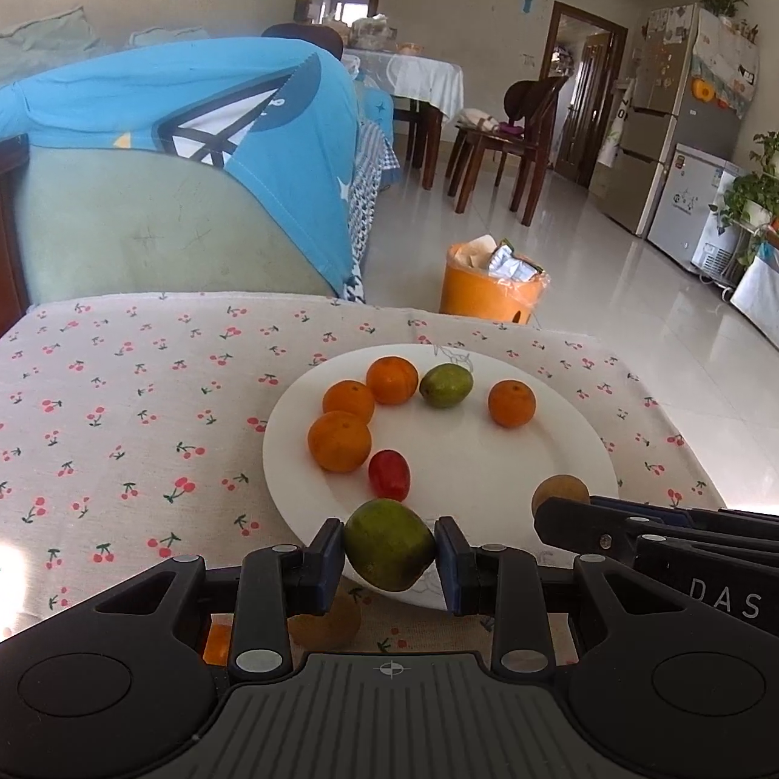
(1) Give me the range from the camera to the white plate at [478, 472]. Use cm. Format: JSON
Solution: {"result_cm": 25.7}
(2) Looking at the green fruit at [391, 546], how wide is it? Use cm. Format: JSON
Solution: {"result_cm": 2.9}
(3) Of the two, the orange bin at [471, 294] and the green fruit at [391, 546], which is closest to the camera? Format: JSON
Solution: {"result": "green fruit"}
